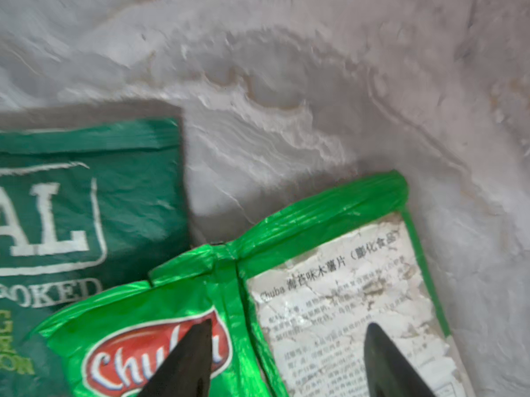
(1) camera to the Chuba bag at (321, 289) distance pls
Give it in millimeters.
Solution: 121 mm
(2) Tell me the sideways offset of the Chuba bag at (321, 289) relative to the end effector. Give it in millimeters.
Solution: Right by 13 mm
